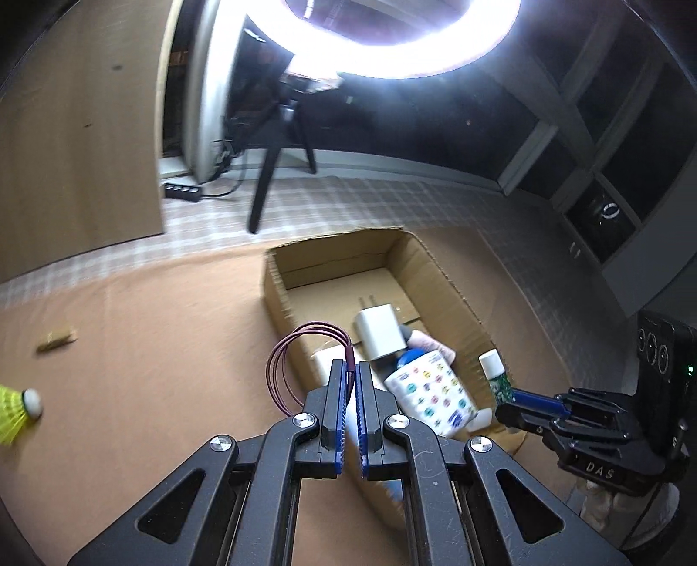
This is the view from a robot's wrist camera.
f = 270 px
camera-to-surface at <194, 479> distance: 0.05 m.
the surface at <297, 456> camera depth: 0.07 m.
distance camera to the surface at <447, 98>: 0.43 m.
